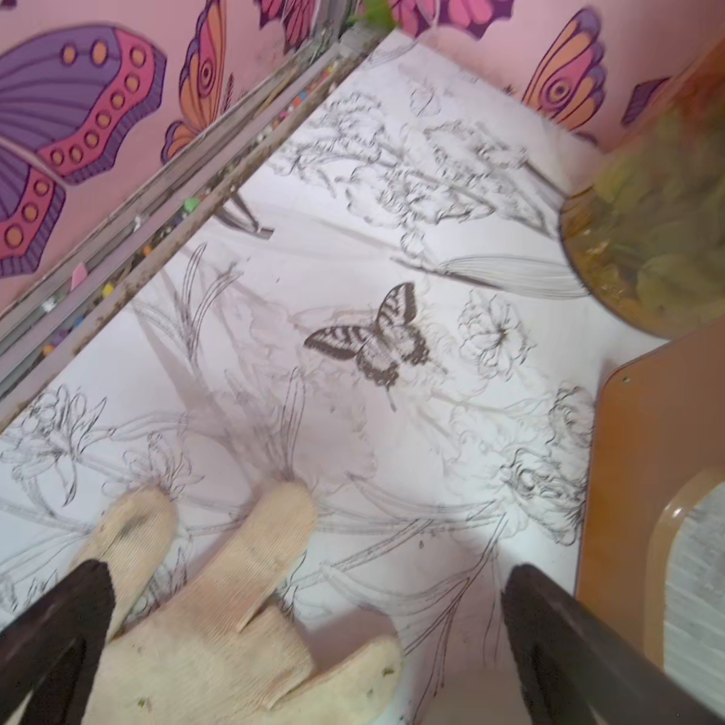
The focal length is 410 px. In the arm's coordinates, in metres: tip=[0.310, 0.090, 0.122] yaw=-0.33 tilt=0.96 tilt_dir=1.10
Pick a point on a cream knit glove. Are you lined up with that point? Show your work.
Cream knit glove: at (214, 627)
Spot straight below the gripper: (267, 581)
Offset right in the image ~ -0.022 m
Offset up in the image ~ -0.016 m
Image right, in the arm's axes = (cos(yaw), sin(yaw)) = (cos(-0.33), sin(-0.33)) = (0.946, -0.324)
Image up, in the arm's axes = (-sin(yaw), cos(yaw)) = (0.324, 0.946)
Move = offset right * image right + offset up * image up = -0.022 * (0.946, -0.324) + (-0.016) * (0.324, 0.946) = (-0.026, -0.008) m
Goal = tip + move = (0.310, 0.090) + (-0.026, -0.008) = (0.284, 0.082) m
Distance to move = sqrt((-0.026)**2 + (-0.008)**2) = 0.027 m
Lined up (within 0.02 m)? 0.027 >= 0.02, so no
